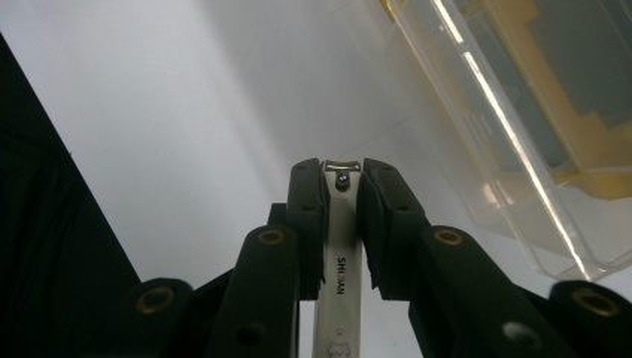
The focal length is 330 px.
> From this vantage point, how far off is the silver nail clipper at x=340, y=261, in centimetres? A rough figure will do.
Depth: 9 centimetres.
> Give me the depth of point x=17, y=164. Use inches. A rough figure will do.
Close to 14 inches.
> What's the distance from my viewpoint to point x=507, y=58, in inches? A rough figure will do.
It's roughly 7 inches from the lens.
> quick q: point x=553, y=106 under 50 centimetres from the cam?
Yes.
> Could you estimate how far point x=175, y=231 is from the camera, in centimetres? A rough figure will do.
It's roughly 29 centimetres from the lens.
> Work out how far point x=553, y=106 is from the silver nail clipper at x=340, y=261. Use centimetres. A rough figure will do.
roughly 17 centimetres
